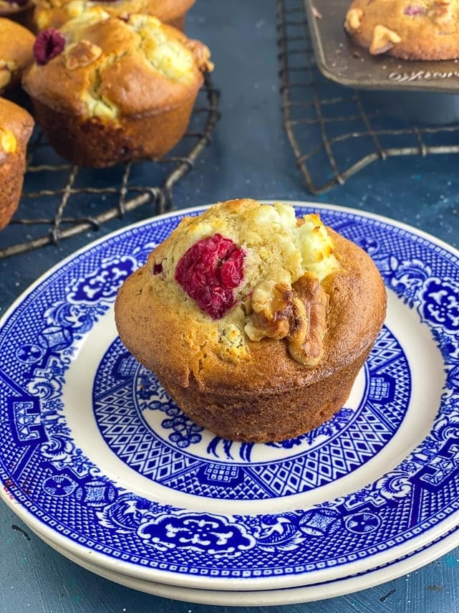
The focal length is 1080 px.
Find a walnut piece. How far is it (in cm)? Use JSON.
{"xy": [308, 321], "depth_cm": 31.3}
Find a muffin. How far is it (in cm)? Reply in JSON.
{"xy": [254, 320], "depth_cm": 31.2}
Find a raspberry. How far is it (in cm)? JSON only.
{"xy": [212, 274], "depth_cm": 31.4}
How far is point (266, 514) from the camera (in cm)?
30.3
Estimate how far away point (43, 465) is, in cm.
31.8
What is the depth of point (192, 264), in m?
0.319
